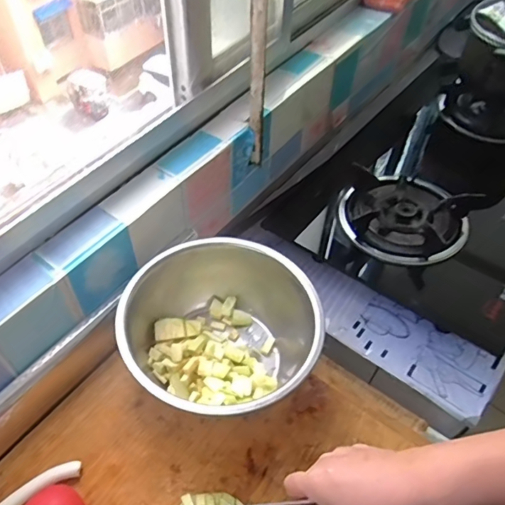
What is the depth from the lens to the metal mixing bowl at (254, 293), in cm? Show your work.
Edges: (115, 327), (325, 327)
True size parallel to the image plane ≈ 26.5 cm
Size in the image = 325 − 115 = 210 px
Focal length ≈ 460 px
Distance from the camera = focal length × true size ÷ size in the image = 460 × 26.5 ÷ 210 = 58.0 cm
